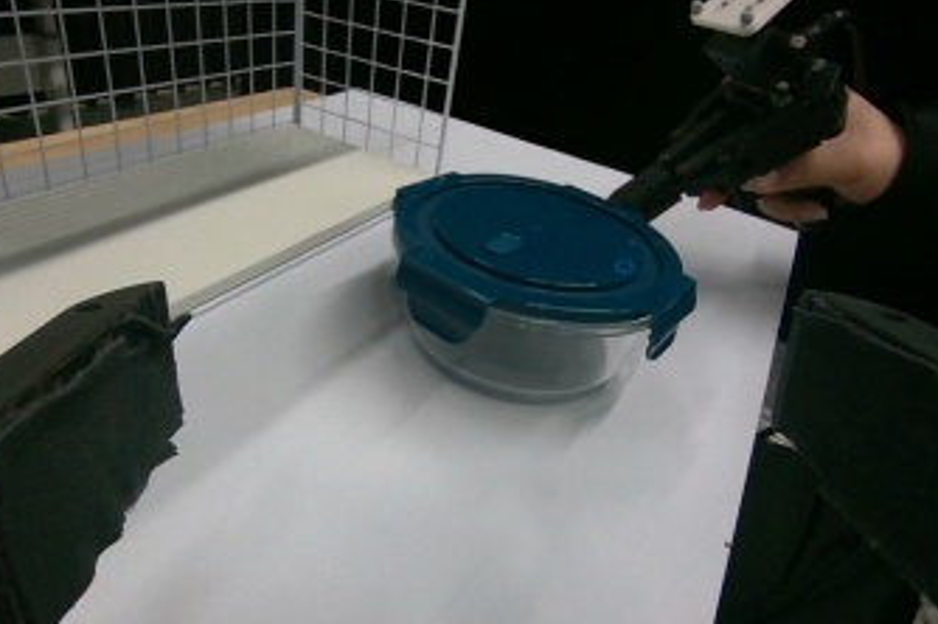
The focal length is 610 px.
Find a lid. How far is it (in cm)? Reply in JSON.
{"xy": [515, 245], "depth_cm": 31.7}
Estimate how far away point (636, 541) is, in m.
0.240
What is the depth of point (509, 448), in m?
0.274
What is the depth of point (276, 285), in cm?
36.0
